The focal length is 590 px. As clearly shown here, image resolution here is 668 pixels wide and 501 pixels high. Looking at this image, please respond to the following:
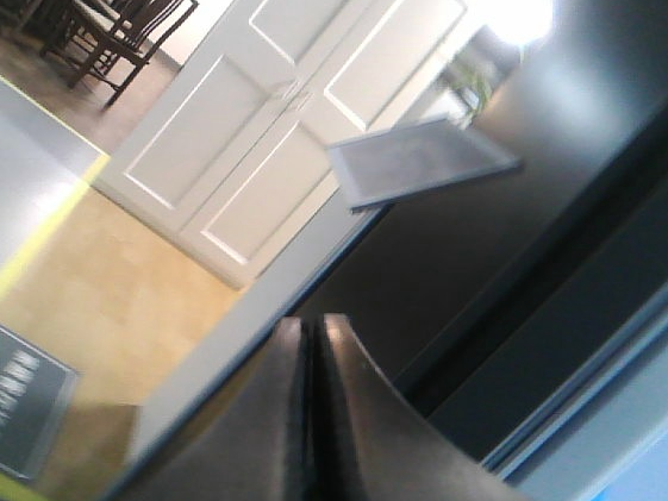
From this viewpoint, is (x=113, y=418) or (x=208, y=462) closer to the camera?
(x=208, y=462)

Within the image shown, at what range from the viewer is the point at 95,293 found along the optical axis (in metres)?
2.086

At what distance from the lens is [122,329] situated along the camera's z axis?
6.598 ft

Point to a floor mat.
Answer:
[2,400]

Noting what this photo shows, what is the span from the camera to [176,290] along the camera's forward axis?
8.290 feet

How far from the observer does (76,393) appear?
1.590 m

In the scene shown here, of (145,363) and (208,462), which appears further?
(145,363)

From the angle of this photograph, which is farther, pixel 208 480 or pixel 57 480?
pixel 57 480

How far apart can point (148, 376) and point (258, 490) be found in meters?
1.951

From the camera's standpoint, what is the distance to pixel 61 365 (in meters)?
1.631

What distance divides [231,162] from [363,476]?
2.692m

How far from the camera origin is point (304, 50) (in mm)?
2498

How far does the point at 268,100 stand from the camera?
258.9cm

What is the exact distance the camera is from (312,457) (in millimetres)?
110

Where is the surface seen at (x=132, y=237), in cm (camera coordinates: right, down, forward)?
(-91.2, -5.9, 264.4)

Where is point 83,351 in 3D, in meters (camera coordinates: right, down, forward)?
(-0.755, 0.305, 1.779)

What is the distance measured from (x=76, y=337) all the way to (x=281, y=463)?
75.89 inches
